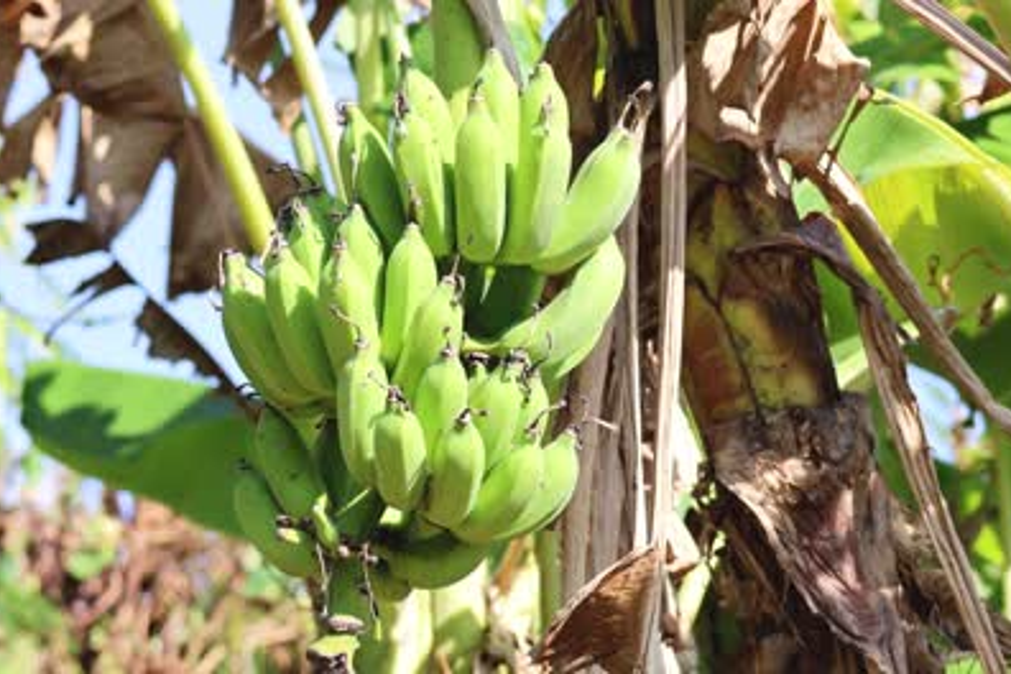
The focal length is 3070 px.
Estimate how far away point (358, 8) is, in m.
2.920
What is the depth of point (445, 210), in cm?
205.0
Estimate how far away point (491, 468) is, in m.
1.978
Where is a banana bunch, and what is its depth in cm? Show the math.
Location: (425, 333)
Edge pixels: (333, 593), (537, 67)
Apparent size = sqrt((537 - 333)**2 + (593 - 67)**2) = 564 px
True size ~ 36.9 cm
Distance from the camera = focal length * true size / apparent size = 3070 * 36.9 / 564 = 200.9 cm
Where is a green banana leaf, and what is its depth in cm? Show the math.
Location: (141, 435)
Edge pixels: (24, 386), (231, 473)
Apparent size = sqrt((231 - 24)**2 + (473 - 386)**2) = 225 px
True size ~ 22.5 cm
Distance from the camera = focal length * true size / apparent size = 3070 * 22.5 / 225 = 307.0 cm
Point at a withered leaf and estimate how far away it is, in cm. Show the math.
Location: (208, 210)
Edge pixels: (187, 292), (200, 123)
Apparent size = sqrt((200 - 187)**2 + (292 - 123)**2) = 169 px
True size ~ 16.4 cm
Distance from the camera = focal length * true size / apparent size = 3070 * 16.4 / 169 = 297.9 cm
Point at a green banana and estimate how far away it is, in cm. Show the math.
Location: (539, 169)
Edge pixels: (524, 264), (547, 65)
Apparent size = sqrt((547 - 524)**2 + (264 - 65)**2) = 200 px
True size ~ 13.3 cm
Distance from the camera = focal length * true size / apparent size = 3070 * 13.3 / 200 = 204.2 cm
